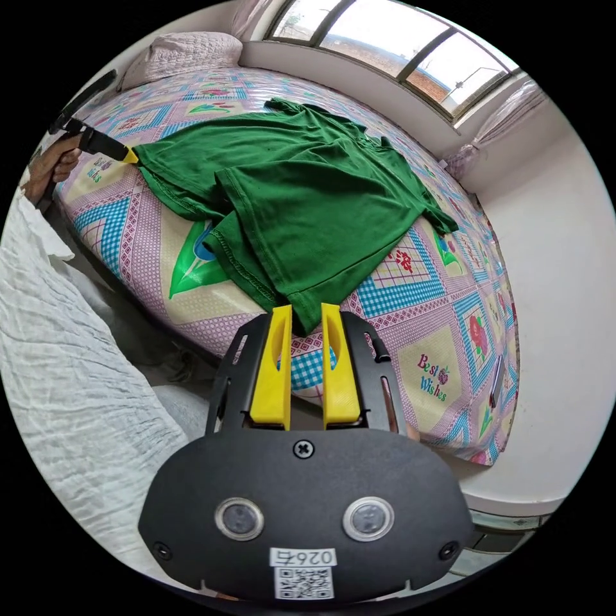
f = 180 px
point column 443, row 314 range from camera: 32.9cm
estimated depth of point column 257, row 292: 20.5cm
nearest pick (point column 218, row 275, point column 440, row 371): Point column 218, row 275
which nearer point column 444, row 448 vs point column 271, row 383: Point column 271, row 383
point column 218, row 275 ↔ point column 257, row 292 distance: 5.2cm
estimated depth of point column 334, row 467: 3.9cm
